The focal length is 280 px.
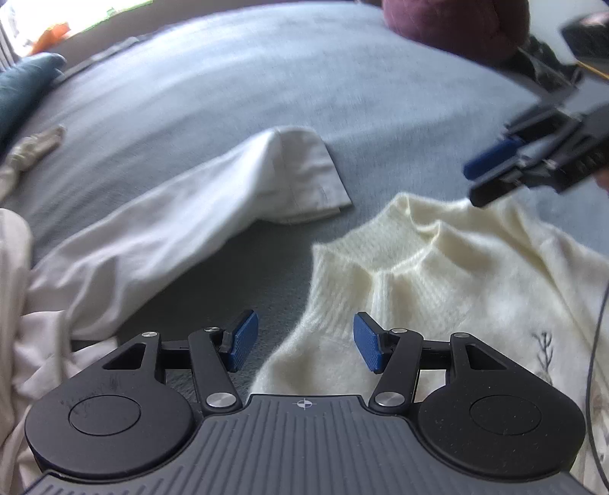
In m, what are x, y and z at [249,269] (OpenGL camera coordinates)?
(-0.040, -0.014, -0.195)

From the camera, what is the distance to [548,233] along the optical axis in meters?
0.175

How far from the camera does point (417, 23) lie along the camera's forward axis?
0.513m

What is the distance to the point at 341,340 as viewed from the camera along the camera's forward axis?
16.1 centimetres

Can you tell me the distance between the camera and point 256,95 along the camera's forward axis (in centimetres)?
32.3

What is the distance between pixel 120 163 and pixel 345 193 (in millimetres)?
248

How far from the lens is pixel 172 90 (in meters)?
0.350

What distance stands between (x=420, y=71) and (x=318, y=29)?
29.9 centimetres

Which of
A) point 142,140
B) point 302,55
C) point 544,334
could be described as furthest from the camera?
point 302,55

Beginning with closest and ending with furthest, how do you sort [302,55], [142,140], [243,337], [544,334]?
[243,337] < [544,334] < [142,140] < [302,55]

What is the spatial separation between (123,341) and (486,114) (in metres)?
0.515

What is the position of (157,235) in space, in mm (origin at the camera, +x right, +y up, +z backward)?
(-113, 11, -194)

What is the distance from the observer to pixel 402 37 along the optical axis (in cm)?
53.4

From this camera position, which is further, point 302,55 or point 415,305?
point 302,55

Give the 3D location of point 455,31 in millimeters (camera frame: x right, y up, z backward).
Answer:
(367, 538, -473)

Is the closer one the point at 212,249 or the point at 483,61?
the point at 212,249

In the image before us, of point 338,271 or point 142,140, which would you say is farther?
point 142,140

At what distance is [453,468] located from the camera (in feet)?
0.121

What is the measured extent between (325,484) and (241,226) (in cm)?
18.1

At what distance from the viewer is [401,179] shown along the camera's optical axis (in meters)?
0.244

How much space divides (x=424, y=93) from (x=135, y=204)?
15.60 inches

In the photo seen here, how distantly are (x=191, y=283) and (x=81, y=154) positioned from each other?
0.942 ft

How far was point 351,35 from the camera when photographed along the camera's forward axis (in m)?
0.504
